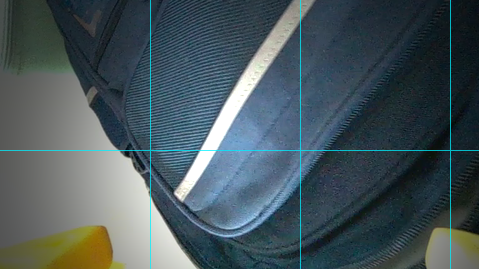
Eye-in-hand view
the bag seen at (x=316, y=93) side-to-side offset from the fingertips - Right 2.4 cm.
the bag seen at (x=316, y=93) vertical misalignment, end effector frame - Up 1.3 cm.
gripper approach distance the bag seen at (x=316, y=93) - 8.6 cm.
